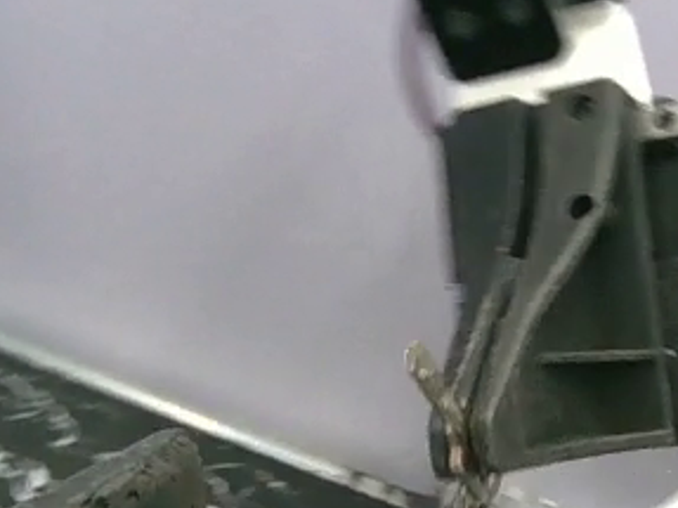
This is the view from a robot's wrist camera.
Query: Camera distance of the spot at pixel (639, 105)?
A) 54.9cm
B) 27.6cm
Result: B)
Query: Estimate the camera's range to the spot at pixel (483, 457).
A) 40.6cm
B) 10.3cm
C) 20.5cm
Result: C)
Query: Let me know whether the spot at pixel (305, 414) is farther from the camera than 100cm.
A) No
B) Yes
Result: A)
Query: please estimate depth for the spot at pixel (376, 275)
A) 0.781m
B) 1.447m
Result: A)
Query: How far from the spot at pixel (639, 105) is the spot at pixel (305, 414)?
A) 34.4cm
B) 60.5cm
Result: B)
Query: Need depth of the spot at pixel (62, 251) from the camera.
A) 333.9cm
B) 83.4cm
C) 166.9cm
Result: B)
